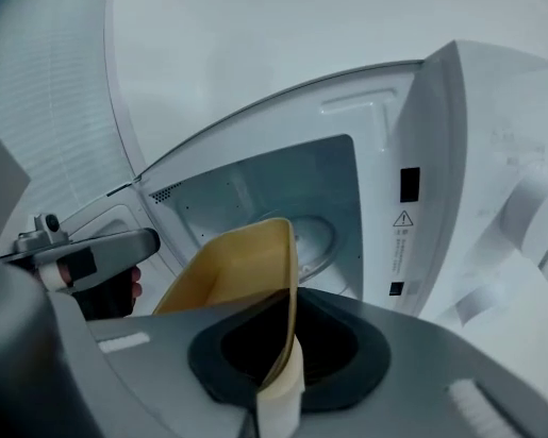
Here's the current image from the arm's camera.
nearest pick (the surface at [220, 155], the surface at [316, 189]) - the surface at [220, 155]
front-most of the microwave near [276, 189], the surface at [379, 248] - the surface at [379, 248]
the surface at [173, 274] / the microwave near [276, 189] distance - 29.9 centimetres
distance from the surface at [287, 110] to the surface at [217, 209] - 32.3 centimetres
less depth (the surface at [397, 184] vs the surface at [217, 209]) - the surface at [397, 184]
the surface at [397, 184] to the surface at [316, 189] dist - 29.2 centimetres
